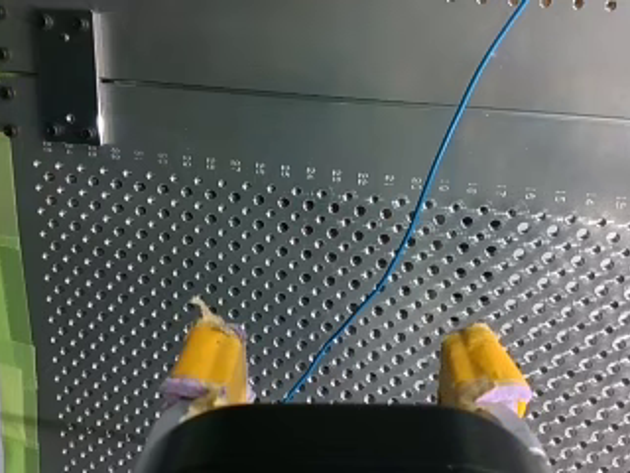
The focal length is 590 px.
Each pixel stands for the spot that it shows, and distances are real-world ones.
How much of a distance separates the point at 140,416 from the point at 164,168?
0.236 meters

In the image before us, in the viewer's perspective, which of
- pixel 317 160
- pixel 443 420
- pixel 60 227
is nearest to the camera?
pixel 443 420

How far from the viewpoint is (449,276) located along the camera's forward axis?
0.446 metres

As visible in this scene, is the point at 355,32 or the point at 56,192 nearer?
the point at 355,32

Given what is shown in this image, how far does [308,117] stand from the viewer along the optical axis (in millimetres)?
437

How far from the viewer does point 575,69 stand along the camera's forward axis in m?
0.387

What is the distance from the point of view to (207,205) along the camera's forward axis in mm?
474

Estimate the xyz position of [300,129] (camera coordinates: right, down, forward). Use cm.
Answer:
(-1.1, -7.9, 44.0)

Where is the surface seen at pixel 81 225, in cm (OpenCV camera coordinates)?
(-19.5, -0.9, 50.6)

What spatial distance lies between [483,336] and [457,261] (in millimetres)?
322

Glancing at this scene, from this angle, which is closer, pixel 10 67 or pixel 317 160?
pixel 317 160

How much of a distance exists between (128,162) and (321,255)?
170 mm

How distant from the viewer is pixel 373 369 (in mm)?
482

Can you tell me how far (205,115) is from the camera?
1.489 feet

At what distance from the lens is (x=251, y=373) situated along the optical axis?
50.8 cm

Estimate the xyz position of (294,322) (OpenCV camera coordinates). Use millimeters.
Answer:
(-17, 71, 486)

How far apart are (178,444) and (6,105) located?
0.486 metres

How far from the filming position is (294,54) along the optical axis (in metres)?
0.426

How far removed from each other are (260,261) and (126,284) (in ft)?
0.407

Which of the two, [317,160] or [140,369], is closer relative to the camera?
[317,160]

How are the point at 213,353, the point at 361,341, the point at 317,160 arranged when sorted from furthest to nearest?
the point at 361,341, the point at 317,160, the point at 213,353

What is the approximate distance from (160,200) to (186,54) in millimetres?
115

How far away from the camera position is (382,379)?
1.582 feet
